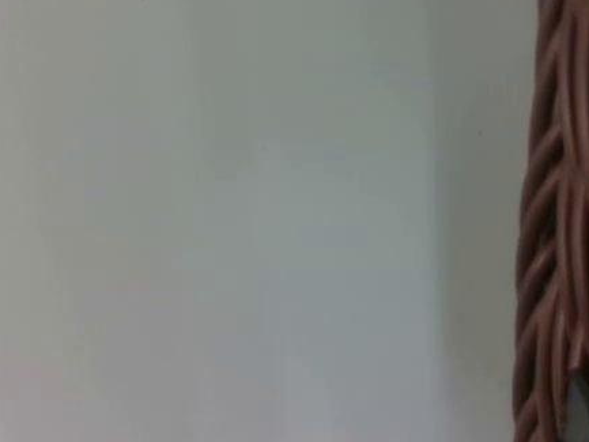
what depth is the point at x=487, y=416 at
Close to 30.4 centimetres.
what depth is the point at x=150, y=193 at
Close to 24.5 centimetres.
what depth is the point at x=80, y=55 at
Close to 23.1 centimetres.
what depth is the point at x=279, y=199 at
Close to 26.0 centimetres.
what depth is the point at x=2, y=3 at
Close to 22.2 centimetres.
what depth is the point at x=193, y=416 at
Close to 26.2 centimetres.
